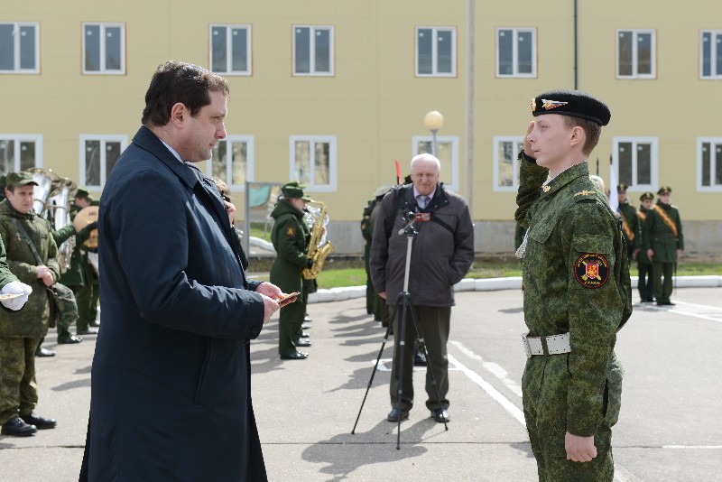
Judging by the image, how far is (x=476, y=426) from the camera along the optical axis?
7.56 m

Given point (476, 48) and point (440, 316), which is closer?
point (440, 316)

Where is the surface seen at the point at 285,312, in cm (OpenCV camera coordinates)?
(-86, 82, 1112)

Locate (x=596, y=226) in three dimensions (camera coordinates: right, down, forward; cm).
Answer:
(85, -5, 351)

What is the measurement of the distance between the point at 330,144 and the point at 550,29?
7899 millimetres

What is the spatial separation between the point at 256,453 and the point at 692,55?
31.0 meters

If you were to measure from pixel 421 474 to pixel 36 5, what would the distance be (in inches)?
1049

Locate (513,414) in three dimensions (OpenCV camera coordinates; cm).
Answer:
(126, 143, 797)

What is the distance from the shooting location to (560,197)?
12.1 ft

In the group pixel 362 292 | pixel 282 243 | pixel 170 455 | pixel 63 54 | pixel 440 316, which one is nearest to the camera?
pixel 170 455

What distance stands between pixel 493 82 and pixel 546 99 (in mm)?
27684

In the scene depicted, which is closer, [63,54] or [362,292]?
[362,292]

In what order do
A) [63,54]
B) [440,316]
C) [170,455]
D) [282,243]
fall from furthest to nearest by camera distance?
[63,54] > [282,243] > [440,316] > [170,455]

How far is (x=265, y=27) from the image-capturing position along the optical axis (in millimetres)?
29953

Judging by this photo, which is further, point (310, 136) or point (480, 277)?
point (310, 136)

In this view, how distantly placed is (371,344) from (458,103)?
19.1 meters

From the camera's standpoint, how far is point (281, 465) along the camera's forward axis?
643 centimetres

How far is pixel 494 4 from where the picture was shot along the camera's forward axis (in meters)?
30.8

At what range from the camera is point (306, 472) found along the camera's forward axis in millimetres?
6250

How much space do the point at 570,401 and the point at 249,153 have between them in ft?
89.0

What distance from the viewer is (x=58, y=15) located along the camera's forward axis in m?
29.4

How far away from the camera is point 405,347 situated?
26.1 feet

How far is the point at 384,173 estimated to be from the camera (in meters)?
30.4
